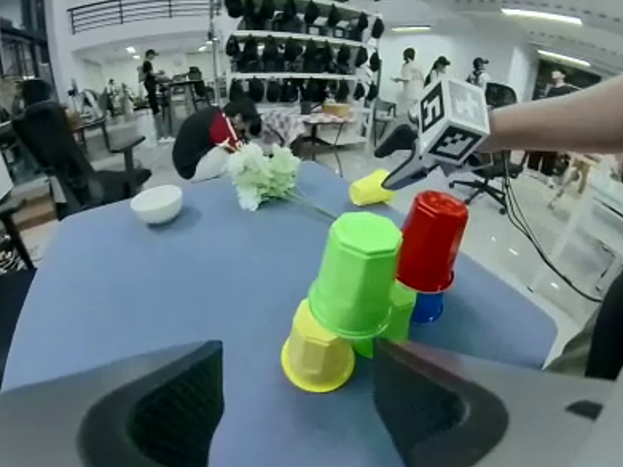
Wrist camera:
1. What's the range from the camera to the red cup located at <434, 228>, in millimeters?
Estimated at 189 mm.
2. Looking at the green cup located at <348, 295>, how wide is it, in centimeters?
Just about 5.0 cm.
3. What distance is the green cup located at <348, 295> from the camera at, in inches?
Roughly 6.3 in.
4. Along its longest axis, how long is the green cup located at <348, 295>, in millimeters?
Looks like 95 mm.
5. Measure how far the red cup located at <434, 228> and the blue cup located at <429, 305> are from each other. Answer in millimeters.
Around 114 mm, point to point.
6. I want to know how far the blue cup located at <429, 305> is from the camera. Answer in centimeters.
Estimated at 25.0 cm.
